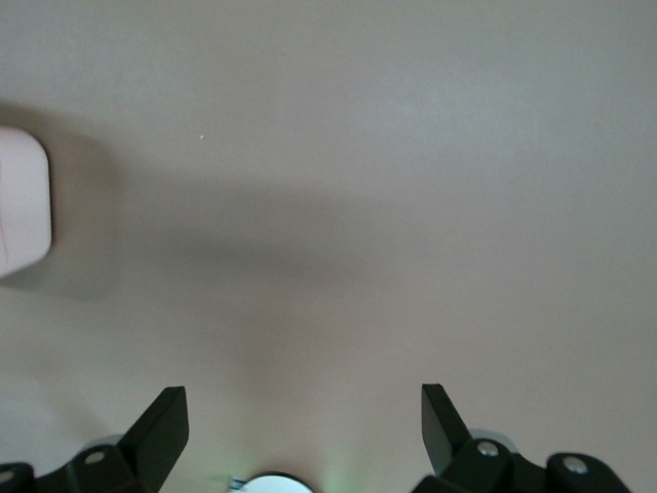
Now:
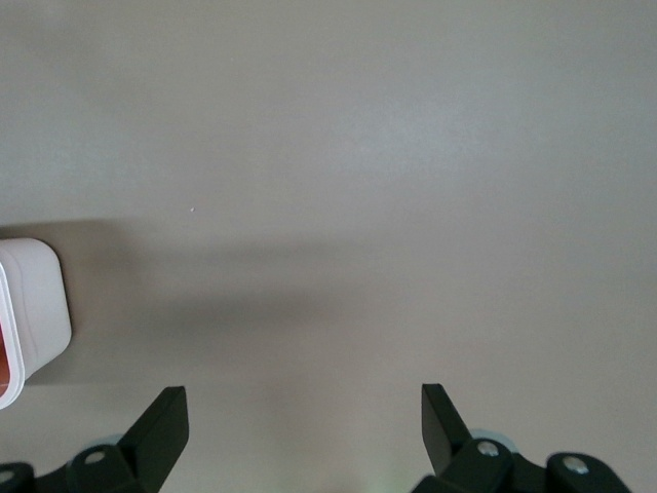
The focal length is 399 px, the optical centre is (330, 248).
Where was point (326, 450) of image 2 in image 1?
[294, 418]
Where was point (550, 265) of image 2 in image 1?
[579, 284]
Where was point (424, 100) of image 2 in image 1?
[490, 66]
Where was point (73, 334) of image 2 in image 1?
[52, 243]
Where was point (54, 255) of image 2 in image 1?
[44, 153]
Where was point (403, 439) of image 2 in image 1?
[376, 425]
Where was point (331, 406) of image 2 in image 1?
[308, 376]
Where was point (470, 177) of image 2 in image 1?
[519, 167]
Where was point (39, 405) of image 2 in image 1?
[9, 307]
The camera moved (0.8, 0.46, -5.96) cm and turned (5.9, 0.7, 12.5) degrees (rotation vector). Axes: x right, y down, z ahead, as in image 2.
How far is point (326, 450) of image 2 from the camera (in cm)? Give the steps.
Match in image 1: (294, 418)
Lens distortion: small
With the camera's turn undone = (294, 418) rotated by (-5.9, -0.7, -12.5) degrees = (331, 473)
Disparity in y = 473 - 450 = 23 px
Pixels from centre = 473 - 248 = 225 px
Depth = (focal length * move down - pixels from centre * move ahead) / disparity = (399 * 0.46 - 225 * (-5.96)) / 23 = (183.54 - (-1341)) / 23 = 1524.54 / 23 = 66.3 cm
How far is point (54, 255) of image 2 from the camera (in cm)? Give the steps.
Match in image 1: (44, 153)
Lens distortion: small
With the camera's turn undone = (44, 153) rotated by (-5.9, -0.7, -12.5) degrees = (30, 259)
Disparity in x = 30 - 54 = -24 px
Pixels from centre = 30 - 330 = -300 px
Depth = (focal length * move right - pixels from centre * move ahead) / disparity = (399 * 0.8 - (-300) * (-5.96)) / (-24) = (319.2 - 1788) / (-24) = -1468.8 / (-24) = 61.2 cm
